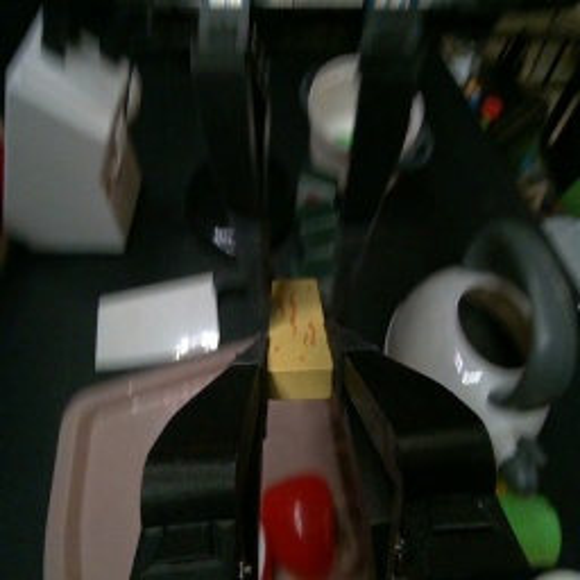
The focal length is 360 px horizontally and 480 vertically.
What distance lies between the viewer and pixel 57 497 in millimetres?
249

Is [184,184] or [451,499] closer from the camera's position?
[451,499]

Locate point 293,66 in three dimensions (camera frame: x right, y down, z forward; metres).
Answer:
(0.003, -0.244, 0.507)

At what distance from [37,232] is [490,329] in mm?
414

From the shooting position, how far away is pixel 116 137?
0.282m

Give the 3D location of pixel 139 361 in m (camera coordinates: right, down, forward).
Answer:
(-0.131, 0.044, 0.304)

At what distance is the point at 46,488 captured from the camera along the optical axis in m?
0.262

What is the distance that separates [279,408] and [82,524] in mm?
155

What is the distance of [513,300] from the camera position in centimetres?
26.5

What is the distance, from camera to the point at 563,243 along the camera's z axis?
0.591 meters

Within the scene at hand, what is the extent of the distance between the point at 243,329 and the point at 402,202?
21.3 centimetres

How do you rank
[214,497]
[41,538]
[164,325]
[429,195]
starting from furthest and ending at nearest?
[429,195] > [164,325] > [41,538] > [214,497]

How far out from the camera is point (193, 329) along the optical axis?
319 millimetres

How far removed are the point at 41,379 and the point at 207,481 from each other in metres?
0.299

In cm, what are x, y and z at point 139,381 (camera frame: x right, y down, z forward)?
(-12.3, 5.4, 28.7)

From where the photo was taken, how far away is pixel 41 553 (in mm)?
245

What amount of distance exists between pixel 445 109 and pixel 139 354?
44.7 cm

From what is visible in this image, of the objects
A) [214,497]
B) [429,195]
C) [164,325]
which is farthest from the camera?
[429,195]

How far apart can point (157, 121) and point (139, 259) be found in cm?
16.6

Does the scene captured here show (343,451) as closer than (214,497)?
No

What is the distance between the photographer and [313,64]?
514 mm

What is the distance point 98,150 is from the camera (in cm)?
27.6
